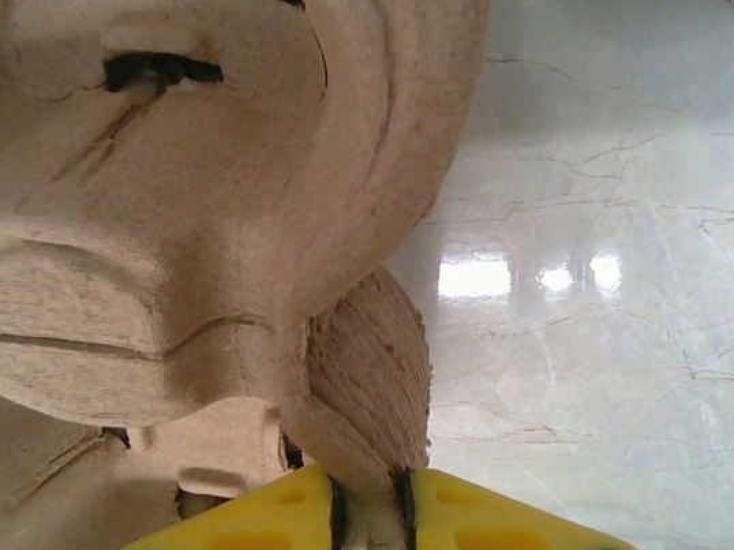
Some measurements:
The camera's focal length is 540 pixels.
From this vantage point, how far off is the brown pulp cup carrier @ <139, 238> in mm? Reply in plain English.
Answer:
The depth at the brown pulp cup carrier @ <139, 238> is 70 millimeters.
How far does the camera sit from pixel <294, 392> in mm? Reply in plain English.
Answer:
From the viewpoint of this photo, pixel <294, 392> is 77 millimeters away.
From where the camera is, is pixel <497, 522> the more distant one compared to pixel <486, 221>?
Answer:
no
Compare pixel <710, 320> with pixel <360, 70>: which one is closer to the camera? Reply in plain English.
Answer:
From the camera's viewpoint, the closer of pixel <710, 320> and pixel <360, 70> is pixel <360, 70>.
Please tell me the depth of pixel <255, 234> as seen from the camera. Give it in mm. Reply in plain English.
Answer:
Judging by eye, pixel <255, 234> is 76 millimeters from the camera.
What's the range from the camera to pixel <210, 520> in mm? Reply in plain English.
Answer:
Relative to the camera, pixel <210, 520> sits at a depth of 70 millimeters.
